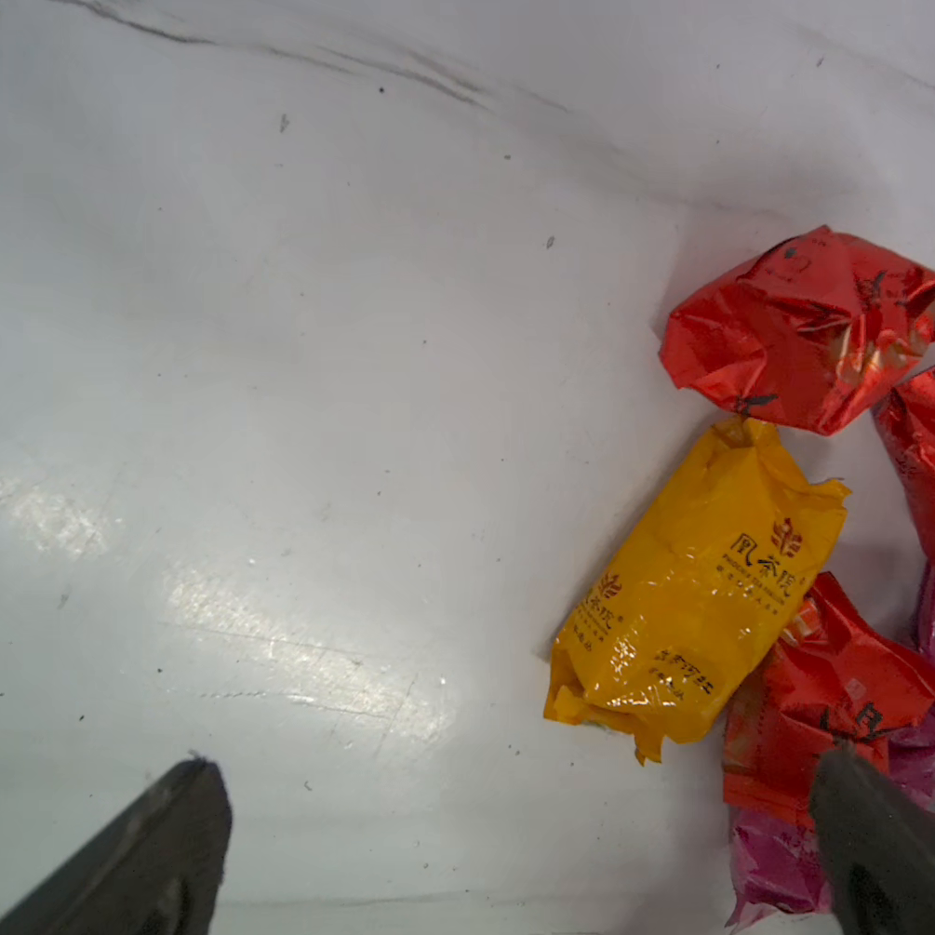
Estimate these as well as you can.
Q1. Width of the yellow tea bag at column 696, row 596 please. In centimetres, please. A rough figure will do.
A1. 6

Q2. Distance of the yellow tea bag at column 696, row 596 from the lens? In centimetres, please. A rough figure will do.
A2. 19

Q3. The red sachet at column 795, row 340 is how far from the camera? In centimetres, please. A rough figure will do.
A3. 17

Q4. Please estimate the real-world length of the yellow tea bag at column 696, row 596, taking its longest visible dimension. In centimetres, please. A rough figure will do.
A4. 10

